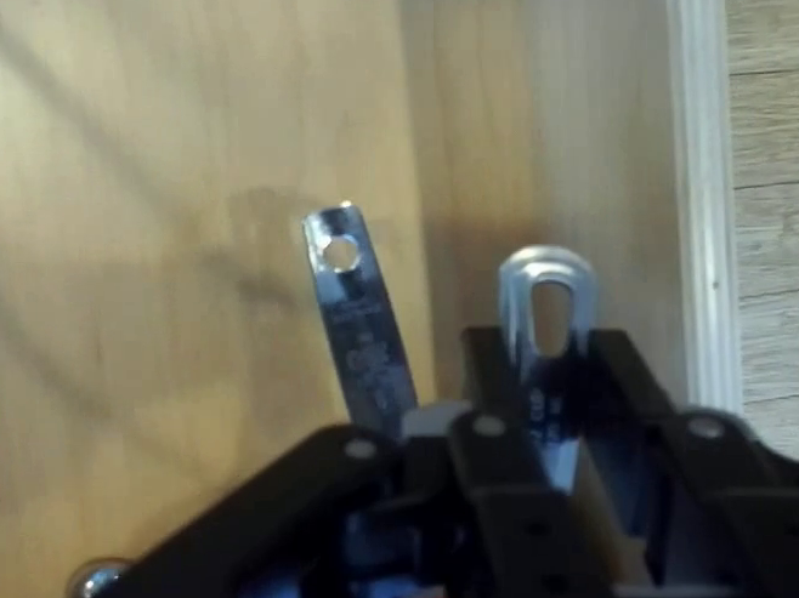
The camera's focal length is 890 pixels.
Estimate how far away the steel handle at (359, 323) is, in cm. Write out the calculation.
Real span ≈ 1.7 cm
Opposite edges: (326, 332), (394, 314)
Span in pixels = sqrt((394 - 326)^2 + (332 - 314)^2) = 70 px
Depth = focal length * real span / span in pixels = 890 * 1.7 / 70 = 21.6 cm
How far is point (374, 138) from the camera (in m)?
0.251
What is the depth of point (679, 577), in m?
0.120
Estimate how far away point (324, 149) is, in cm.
24.9
